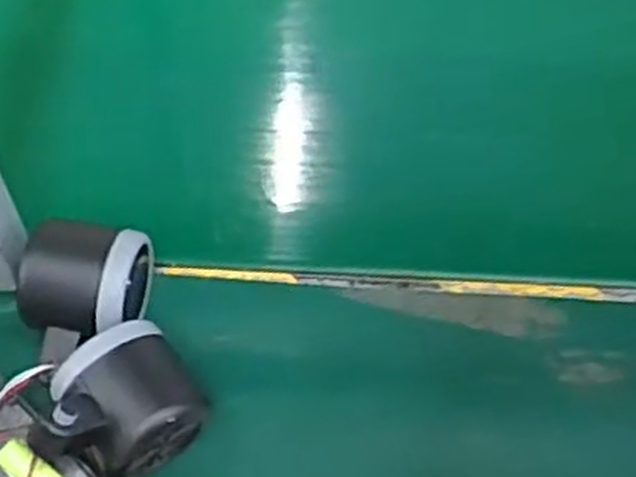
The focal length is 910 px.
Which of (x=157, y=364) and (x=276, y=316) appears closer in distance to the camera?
(x=157, y=364)

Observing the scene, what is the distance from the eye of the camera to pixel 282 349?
46.3 centimetres

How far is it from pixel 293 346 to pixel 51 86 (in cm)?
26.4

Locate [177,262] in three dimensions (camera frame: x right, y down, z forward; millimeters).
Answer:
(-80, 14, 513)

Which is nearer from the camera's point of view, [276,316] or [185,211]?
[276,316]

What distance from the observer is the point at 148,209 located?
0.54 m

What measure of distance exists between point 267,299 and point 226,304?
22 millimetres

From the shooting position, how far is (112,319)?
0.43 m

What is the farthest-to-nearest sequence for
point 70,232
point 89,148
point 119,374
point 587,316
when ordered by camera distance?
1. point 89,148
2. point 587,316
3. point 70,232
4. point 119,374

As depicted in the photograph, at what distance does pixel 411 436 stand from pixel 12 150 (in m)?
0.31

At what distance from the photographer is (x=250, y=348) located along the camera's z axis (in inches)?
18.27

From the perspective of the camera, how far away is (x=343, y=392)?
448 mm

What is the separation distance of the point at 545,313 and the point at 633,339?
4.5 centimetres

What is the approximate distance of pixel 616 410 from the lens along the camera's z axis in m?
0.46

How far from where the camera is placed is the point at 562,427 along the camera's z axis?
0.46 meters

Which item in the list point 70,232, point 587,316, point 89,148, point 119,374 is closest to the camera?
point 119,374

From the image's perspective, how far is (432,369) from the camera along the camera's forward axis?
0.47 m

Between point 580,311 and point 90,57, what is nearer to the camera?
point 580,311

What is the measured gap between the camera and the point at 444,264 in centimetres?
106.7

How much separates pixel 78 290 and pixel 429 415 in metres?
0.18

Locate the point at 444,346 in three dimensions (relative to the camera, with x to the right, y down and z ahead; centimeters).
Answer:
(6.5, 5.6, 47.5)

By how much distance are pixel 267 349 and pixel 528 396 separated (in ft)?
0.43

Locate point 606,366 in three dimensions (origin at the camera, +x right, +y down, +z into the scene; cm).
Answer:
(14.3, 6.4, 46.8)
